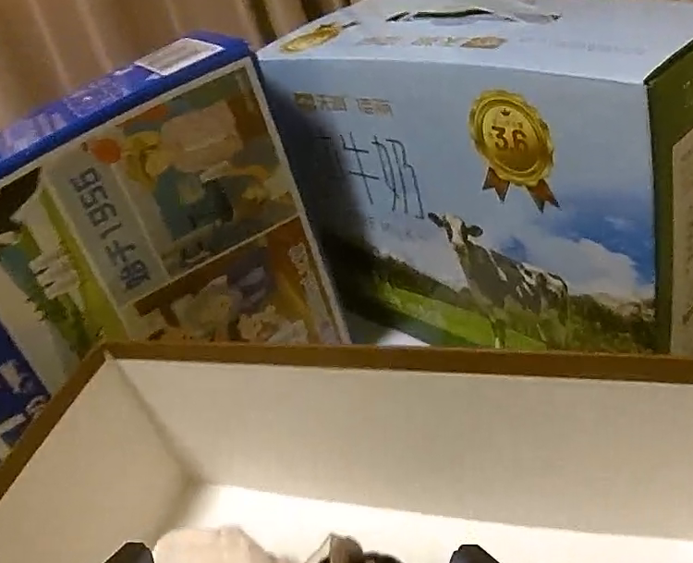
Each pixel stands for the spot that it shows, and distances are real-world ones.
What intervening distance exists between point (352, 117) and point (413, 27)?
63 millimetres

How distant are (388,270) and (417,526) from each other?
0.17 m

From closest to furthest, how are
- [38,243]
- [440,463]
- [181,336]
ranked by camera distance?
[440,463] < [38,243] < [181,336]

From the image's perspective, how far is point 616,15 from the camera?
1.020 ft

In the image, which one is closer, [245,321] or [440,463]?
[440,463]

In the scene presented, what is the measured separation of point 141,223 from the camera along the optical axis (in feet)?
1.20

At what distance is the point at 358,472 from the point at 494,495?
7.1 cm

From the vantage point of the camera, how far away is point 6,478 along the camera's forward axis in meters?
0.29

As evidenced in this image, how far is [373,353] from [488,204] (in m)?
0.11

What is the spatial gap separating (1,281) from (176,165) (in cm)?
11.3

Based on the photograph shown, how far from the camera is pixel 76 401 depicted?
33.8 centimetres

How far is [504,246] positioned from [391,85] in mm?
100

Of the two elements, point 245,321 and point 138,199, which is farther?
point 245,321

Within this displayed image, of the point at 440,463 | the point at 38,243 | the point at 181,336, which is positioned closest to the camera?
the point at 440,463

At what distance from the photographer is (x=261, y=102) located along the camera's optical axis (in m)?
0.37

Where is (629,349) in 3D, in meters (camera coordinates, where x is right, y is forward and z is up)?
(0.139, 0.318, -0.030)

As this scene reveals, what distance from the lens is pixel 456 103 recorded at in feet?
1.05

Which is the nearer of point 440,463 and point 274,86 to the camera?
point 440,463

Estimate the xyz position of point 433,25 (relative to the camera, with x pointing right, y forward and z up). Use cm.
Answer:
(4.9, 36.2, 14.2)

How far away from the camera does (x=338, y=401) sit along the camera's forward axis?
31.4 cm

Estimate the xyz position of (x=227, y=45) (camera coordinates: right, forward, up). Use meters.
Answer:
(-0.062, 0.357, 0.129)

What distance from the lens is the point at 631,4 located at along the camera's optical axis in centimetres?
32.3

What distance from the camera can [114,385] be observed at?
0.36 metres
